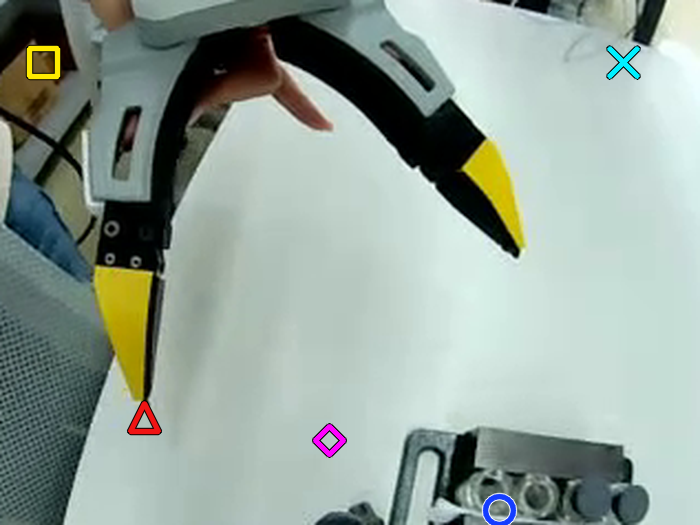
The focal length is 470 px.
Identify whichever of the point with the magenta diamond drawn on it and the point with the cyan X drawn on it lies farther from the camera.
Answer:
The point with the cyan X drawn on it
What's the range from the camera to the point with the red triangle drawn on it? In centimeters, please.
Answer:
24.2 cm
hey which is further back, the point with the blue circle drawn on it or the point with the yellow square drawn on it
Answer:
The point with the yellow square drawn on it
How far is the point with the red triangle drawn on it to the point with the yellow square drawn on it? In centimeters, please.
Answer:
158.0 cm
